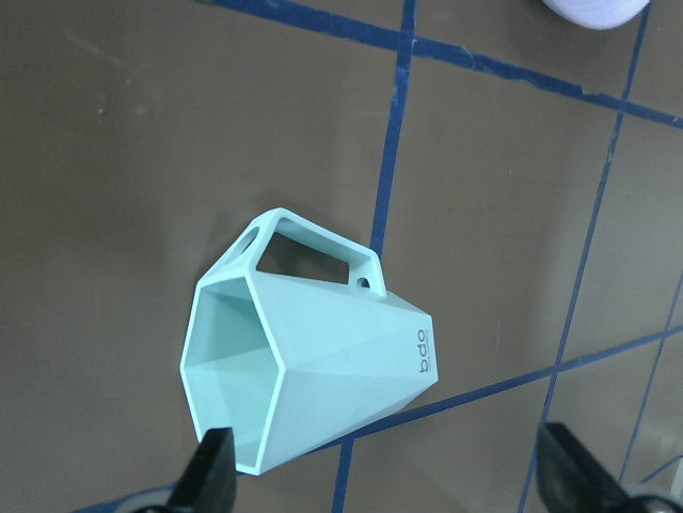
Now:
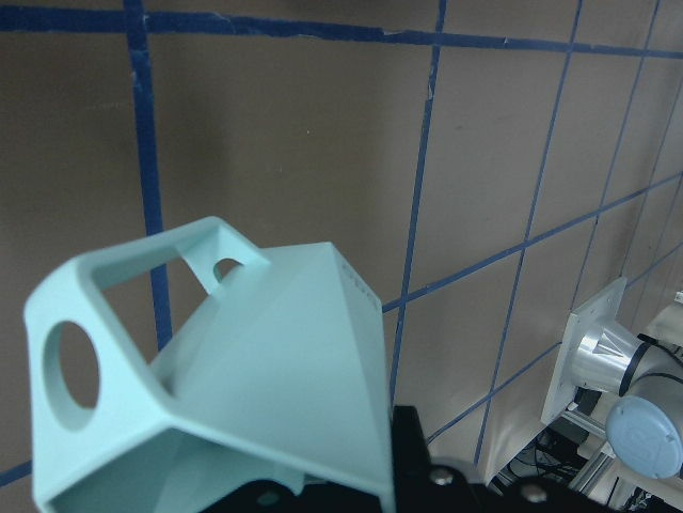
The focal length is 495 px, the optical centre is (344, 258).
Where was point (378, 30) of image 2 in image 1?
[578, 88]
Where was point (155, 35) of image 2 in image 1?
[417, 58]
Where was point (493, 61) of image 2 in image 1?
[662, 136]
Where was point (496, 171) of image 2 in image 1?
[652, 248]
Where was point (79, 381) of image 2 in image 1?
hidden
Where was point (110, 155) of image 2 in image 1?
[360, 160]
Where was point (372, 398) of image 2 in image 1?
moved
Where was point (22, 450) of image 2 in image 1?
hidden
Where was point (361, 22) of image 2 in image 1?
[567, 78]
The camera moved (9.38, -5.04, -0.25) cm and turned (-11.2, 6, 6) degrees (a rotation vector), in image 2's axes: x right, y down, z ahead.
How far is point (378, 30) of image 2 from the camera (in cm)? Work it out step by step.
Match in image 1: (578, 88)
Lens distortion: small
Without the rotation = (578, 88) rotated by (11.2, -6, -6) degrees = (511, -42)
Shift in x = 511 − 378 = 133 px
Pixels from centre = 511 − 344 = 167 px
Depth = (focal length × move right − pixels from centre × move ahead) / shift = (495 × 9.38 − 167 × (-0.25)) / 133 = (4643.1 − (-41.75)) / 133 = 4684.85 / 133 = 35.2 cm
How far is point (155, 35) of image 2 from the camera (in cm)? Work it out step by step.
Match in image 1: (417, 58)
Lens distortion: small
Without the rotation = (417, 58) rotated by (11.2, -6, -6) degrees = (341, -68)
Shift in x = 341 − 155 = 186 px
Pixels from centre = 341 − 344 = -3 px
Depth = (focal length × move right − pixels from centre × move ahead) / shift = (495 × 9.38 − (-3) × (-0.25)) / 186 = (4643.1 − 0.75) / 186 = 4642.35 / 186 = 25.0 cm
